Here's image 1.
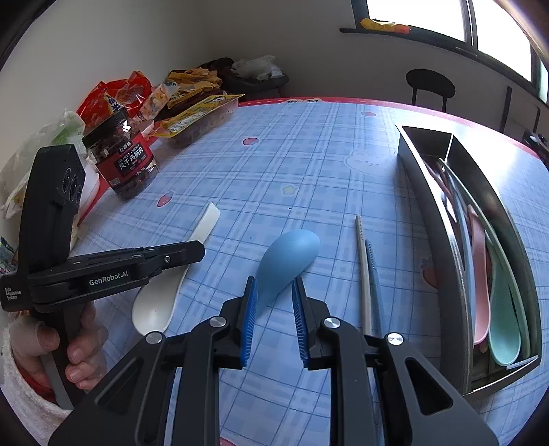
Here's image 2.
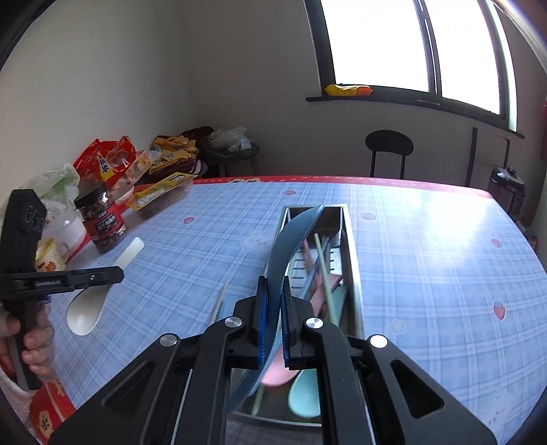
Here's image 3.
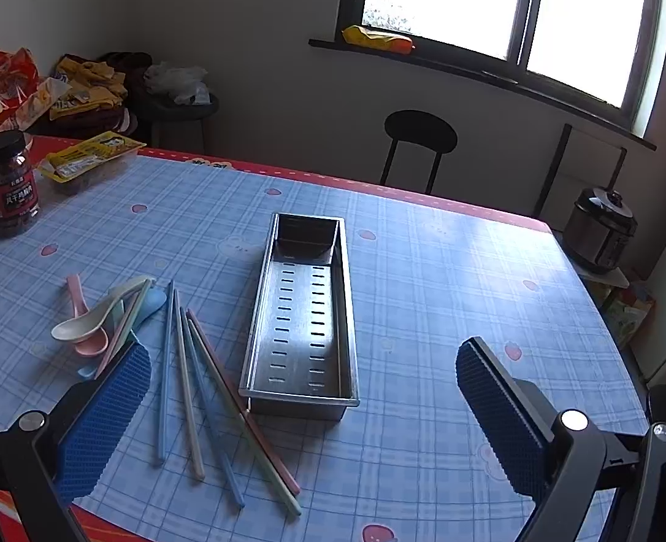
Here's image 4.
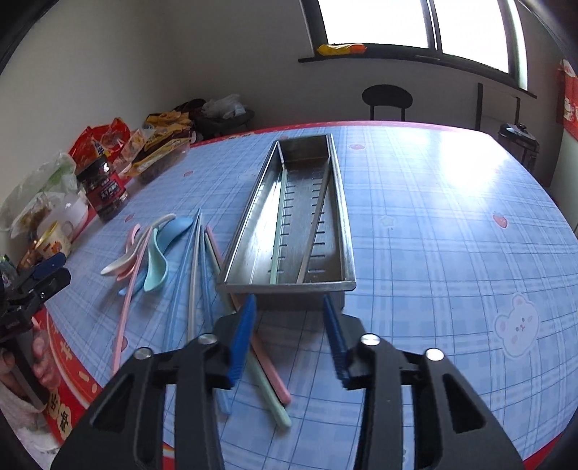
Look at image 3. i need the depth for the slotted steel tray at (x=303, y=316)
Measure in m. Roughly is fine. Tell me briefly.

Maybe 0.42 metres.

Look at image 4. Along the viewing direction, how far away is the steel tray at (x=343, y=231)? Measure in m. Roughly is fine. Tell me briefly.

I'd say 0.17 metres.

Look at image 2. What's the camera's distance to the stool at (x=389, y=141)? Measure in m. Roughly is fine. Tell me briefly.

Depth: 0.83 metres.

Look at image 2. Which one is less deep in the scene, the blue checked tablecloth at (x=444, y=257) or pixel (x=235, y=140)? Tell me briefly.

The closer one is the blue checked tablecloth at (x=444, y=257).

